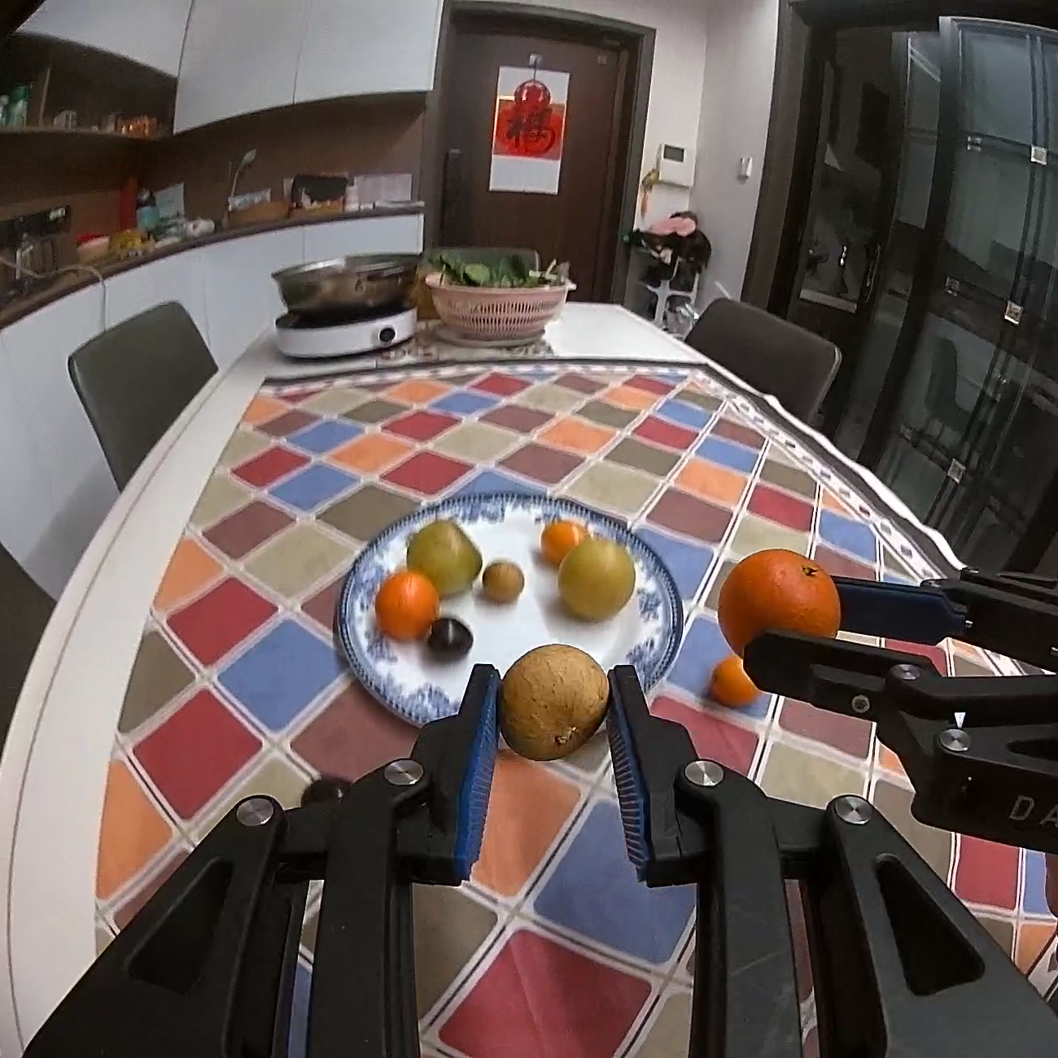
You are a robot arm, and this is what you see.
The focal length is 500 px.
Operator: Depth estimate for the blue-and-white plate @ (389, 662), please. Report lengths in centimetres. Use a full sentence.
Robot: The z-distance from the camera to the blue-and-white plate @ (389, 662) is 26.8 centimetres.
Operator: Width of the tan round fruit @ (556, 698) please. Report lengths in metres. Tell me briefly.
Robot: The tan round fruit @ (556, 698) is roughly 0.024 metres across.
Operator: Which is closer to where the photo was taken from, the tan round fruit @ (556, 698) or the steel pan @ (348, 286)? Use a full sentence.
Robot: Weighing the tan round fruit @ (556, 698) against the steel pan @ (348, 286) for camera distance, the nearer is the tan round fruit.
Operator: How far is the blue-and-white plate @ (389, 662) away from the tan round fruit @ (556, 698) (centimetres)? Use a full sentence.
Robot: Going straight from the blue-and-white plate @ (389, 662) to the tan round fruit @ (556, 698) covers 19.1 centimetres.
